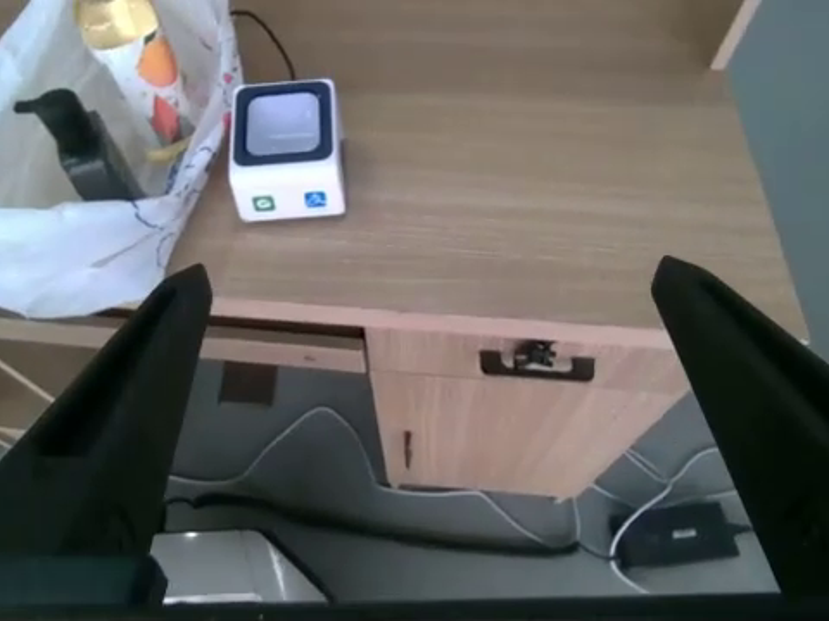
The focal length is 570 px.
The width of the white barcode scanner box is 9.5 cm.
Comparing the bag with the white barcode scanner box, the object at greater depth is the white barcode scanner box.
